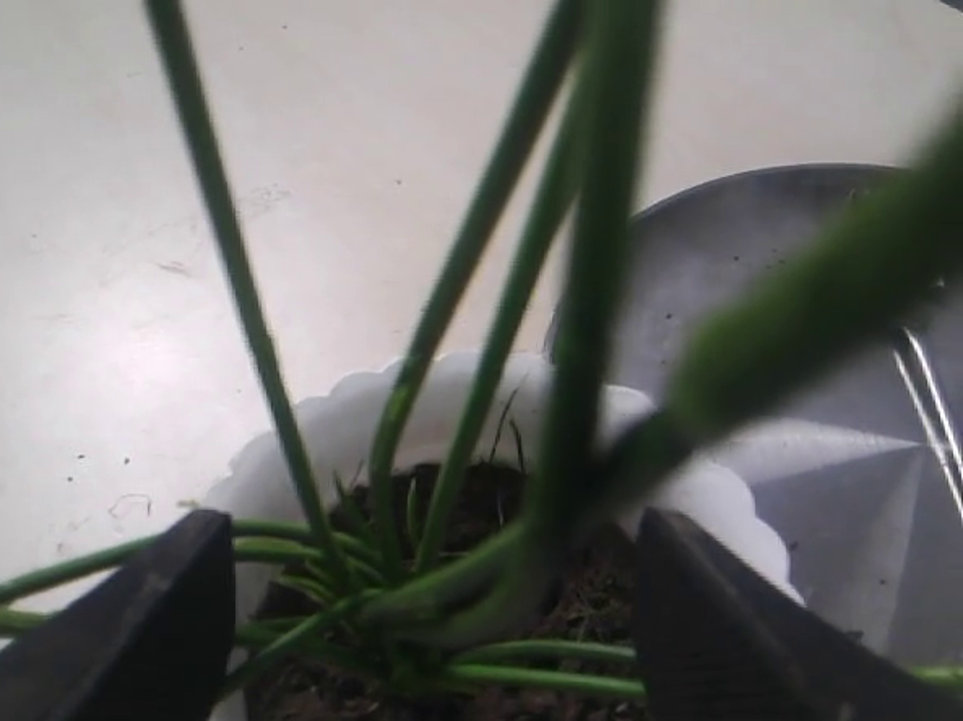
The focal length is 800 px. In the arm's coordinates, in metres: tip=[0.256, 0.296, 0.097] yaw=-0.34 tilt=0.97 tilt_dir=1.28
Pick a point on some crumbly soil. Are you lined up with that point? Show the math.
Crumbly soil: at (574, 699)
Where the gripper would land if lowered vertically: (450, 665)
Gap right in the image ≈ 0.025 m
Gap up in the image ≈ -0.005 m
Image right, in the arm's axes = (cos(yaw), sin(yaw)) = (cos(-0.34), sin(-0.34)) = (0.943, -0.333)
Image up, in the arm's axes = (-sin(yaw), cos(yaw)) = (0.333, 0.943)
Move = gap right × image right + gap up × image up = 0.025 × (0.943, -0.333) + (-0.005) × (0.333, 0.943) = (0.022, -0.013) m
New position = tip + move = (0.256, 0.296) + (0.022, -0.013) = (0.278, 0.283) m
Distance to move = √(0.022² + (-0.013)²) = 0.026 m
Lined up (within 0.02 m)? 0.026 ≥ 0.02, so no
